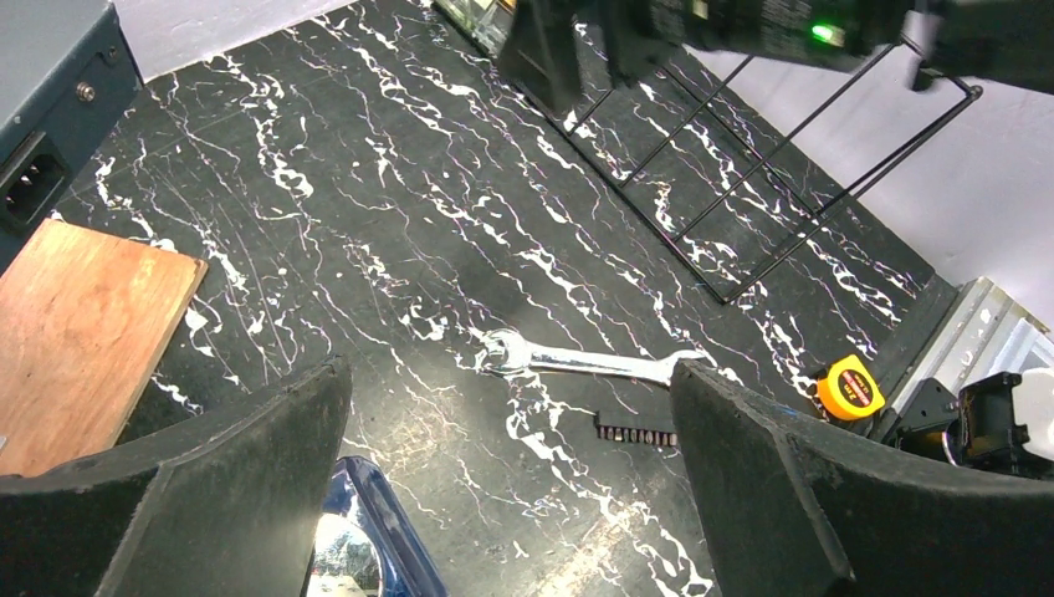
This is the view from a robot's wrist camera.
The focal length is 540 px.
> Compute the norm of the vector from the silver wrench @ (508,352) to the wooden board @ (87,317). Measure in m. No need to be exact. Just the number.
0.34
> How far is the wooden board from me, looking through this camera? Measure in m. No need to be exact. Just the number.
0.42
